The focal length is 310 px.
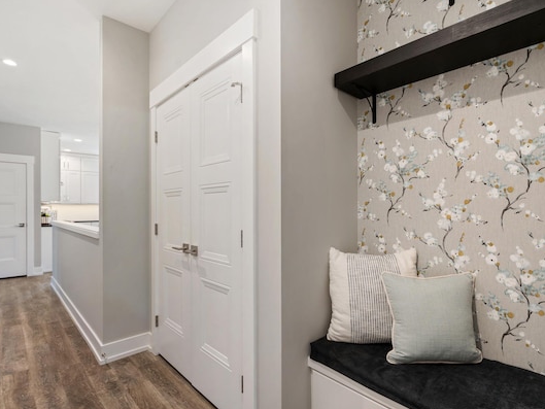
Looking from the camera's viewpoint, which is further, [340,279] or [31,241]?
[31,241]

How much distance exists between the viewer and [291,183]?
4.54 feet

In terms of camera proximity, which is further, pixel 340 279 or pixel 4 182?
pixel 4 182

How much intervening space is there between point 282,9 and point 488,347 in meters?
1.73

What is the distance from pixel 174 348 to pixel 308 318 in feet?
3.93

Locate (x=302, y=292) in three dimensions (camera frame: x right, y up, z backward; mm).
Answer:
(142, -411, -1422)

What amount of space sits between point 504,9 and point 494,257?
0.94 meters

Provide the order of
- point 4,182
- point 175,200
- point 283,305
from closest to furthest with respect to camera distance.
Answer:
point 283,305
point 175,200
point 4,182

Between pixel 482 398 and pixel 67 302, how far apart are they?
400 cm

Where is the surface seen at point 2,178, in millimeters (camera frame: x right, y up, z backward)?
(-4353, 411, -5165)

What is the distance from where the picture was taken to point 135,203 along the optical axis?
249 cm

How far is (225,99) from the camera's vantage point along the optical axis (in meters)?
1.70

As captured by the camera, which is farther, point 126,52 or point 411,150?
point 126,52

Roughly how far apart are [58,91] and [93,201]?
425cm

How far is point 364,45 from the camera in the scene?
5.69ft

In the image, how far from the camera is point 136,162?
2.51m

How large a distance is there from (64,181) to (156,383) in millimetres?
6669

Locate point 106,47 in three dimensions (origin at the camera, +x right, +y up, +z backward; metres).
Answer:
(-1.25, 1.18, -2.40)

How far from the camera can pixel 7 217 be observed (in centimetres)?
523

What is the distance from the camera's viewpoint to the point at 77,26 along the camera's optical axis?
256 centimetres

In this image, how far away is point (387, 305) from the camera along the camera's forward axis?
4.56 feet

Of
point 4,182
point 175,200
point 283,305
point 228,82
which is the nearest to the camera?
point 283,305

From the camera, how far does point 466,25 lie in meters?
1.14
